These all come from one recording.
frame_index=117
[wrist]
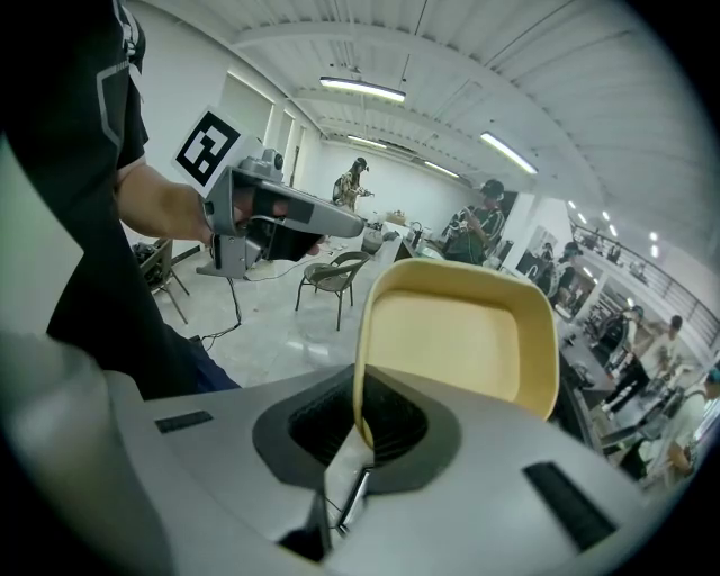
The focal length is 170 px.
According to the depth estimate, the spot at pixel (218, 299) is 1.31 m from the camera.
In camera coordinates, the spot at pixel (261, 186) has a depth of 0.12 m.
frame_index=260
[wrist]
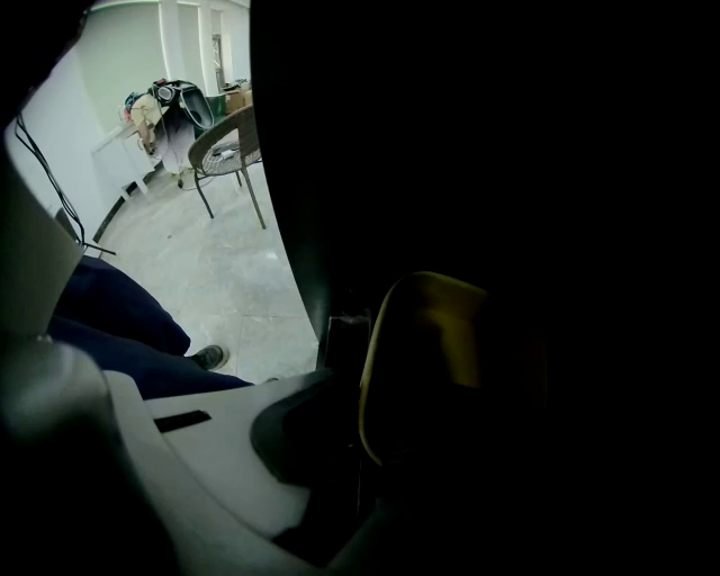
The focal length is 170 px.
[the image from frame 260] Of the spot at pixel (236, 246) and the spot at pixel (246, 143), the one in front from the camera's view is the spot at pixel (246, 143).
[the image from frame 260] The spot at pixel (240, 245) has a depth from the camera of 0.85 m.
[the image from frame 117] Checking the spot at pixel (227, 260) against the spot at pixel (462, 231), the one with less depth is the spot at pixel (227, 260).
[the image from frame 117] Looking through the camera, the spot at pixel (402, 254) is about 2.14 m away.
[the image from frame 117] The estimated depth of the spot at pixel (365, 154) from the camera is 4.85 m.
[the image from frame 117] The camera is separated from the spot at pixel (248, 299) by 1.44 m.
